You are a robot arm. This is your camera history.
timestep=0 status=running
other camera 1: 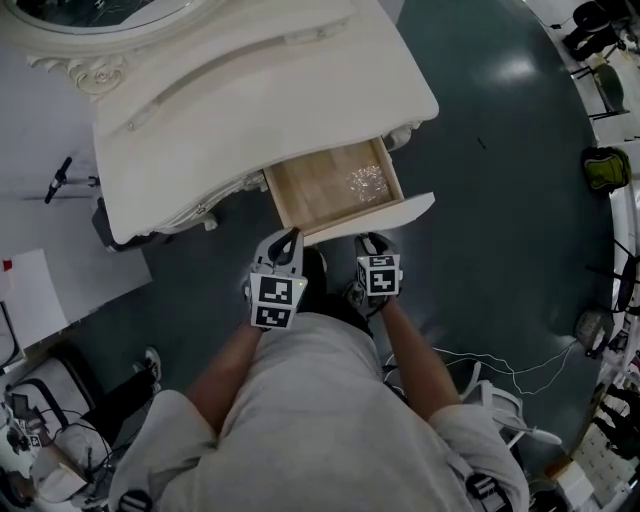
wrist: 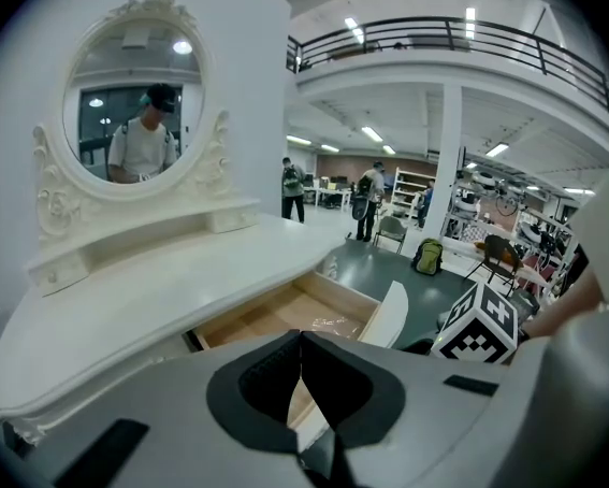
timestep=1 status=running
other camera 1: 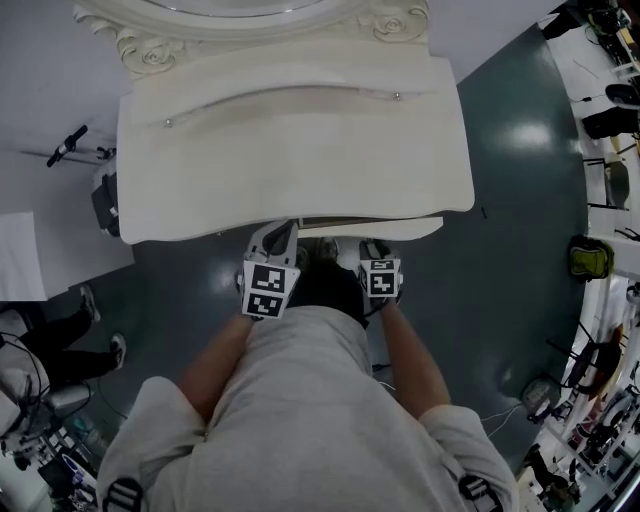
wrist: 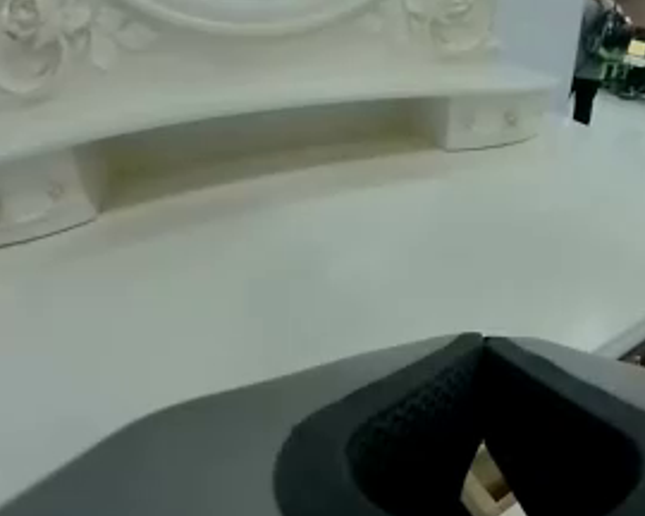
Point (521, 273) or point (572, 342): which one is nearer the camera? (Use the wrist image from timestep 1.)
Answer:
Point (572, 342).
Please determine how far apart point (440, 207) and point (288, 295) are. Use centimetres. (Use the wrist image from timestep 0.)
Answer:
Approximately 222.9 centimetres.
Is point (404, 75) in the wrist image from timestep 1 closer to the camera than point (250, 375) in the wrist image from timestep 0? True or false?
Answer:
False.
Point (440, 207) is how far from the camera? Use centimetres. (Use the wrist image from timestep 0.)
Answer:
Approximately 167.8 centimetres.
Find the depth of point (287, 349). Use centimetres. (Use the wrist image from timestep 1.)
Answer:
Approximately 22.9 centimetres.
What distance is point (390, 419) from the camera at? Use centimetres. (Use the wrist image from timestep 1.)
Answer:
Approximately 7.3 centimetres.
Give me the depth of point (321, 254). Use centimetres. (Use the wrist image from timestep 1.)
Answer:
Approximately 29.3 centimetres.
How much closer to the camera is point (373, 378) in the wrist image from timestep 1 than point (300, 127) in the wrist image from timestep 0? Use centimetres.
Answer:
400.4 centimetres.
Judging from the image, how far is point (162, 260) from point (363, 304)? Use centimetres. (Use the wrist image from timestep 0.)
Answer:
Approximately 49.9 centimetres.
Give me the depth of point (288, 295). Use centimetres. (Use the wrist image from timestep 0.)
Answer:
Approximately 45.0 centimetres.
